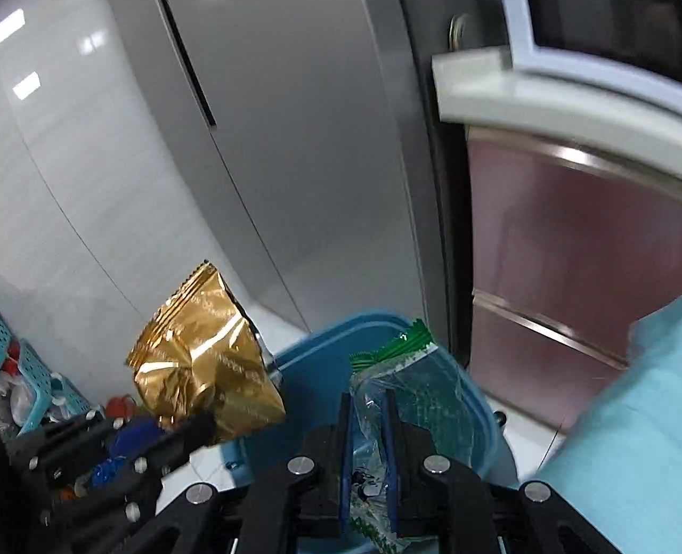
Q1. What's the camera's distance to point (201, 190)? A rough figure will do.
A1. about 96 centimeters

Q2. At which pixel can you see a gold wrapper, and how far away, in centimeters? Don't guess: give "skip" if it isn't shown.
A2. (202, 365), 15 centimeters

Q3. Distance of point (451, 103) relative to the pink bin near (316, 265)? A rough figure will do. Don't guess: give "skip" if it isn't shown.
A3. skip

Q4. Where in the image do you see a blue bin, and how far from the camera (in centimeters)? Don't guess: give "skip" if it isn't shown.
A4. (319, 381), 31 centimeters

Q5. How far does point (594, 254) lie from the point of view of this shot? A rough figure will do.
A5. about 34 centimeters

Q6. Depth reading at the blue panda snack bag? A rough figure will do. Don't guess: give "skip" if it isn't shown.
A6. skip

